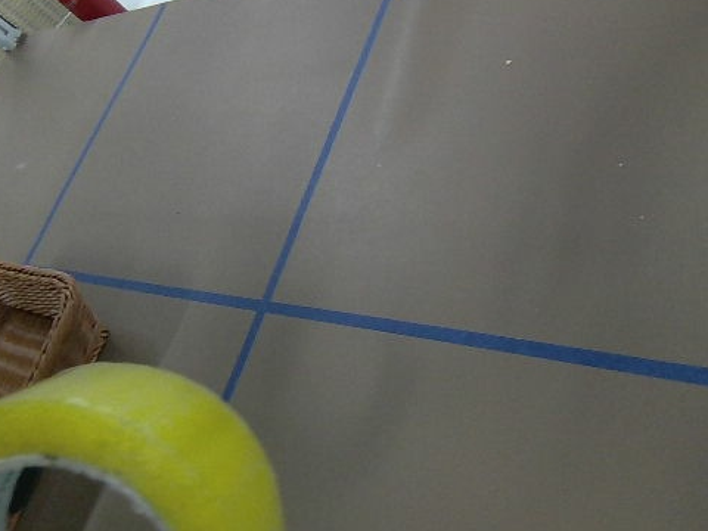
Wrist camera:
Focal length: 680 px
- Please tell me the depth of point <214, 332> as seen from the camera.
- Roughly 59.5 centimeters.
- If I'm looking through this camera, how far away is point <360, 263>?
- Roughly 53.7 centimeters.
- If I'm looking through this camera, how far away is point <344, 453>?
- Roughly 47.0 centimeters.
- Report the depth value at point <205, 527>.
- Roughly 17.5 centimeters.
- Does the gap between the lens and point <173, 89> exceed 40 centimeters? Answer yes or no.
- Yes.
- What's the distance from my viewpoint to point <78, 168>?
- Roughly 86.6 centimeters.
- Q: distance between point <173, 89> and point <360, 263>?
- Roughly 41.8 centimeters.
